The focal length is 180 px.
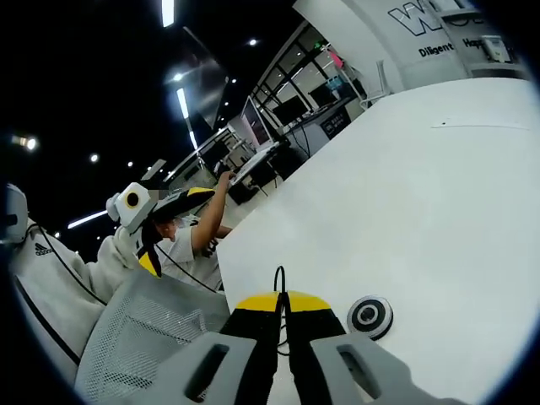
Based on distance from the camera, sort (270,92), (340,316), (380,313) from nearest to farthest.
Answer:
(380,313)
(340,316)
(270,92)

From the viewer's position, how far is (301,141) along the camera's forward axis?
2173mm

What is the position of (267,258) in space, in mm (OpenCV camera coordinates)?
(-21, 95, 325)

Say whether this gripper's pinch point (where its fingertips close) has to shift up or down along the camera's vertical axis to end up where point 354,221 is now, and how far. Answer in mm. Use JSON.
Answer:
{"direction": "up", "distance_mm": 41}

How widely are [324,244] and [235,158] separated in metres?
4.448

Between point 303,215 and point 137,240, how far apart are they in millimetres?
312

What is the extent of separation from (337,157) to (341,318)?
0.450 metres

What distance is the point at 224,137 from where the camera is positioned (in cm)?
477.6

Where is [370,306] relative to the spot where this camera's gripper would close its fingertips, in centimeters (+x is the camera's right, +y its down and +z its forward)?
(7.6, 2.4, -0.3)

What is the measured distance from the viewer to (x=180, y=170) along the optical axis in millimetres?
4790

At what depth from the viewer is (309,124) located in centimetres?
195.9

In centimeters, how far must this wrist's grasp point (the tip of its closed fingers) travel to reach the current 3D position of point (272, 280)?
15.1

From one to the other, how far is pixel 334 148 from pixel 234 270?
0.506m

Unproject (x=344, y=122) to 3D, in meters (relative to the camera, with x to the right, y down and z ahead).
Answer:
(0.852, -1.089, 2.004)

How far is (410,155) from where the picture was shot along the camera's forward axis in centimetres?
26.7

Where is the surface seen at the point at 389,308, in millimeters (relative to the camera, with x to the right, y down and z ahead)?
(91, 83, 109)

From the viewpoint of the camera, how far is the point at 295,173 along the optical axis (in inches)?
24.83

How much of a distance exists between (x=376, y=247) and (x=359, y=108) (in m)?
2.465

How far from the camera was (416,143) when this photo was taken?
279 mm

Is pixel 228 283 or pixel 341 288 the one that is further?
pixel 228 283

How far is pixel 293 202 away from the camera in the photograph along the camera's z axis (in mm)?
448

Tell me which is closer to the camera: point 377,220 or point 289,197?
point 377,220

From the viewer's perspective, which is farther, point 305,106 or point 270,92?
point 270,92

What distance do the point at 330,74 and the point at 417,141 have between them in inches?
137.74

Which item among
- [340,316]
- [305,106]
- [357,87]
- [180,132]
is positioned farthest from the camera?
[180,132]

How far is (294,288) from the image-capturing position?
0.735 ft

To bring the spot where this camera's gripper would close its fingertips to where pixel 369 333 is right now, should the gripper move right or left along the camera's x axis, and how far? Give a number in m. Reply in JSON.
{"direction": "right", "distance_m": 0.071}
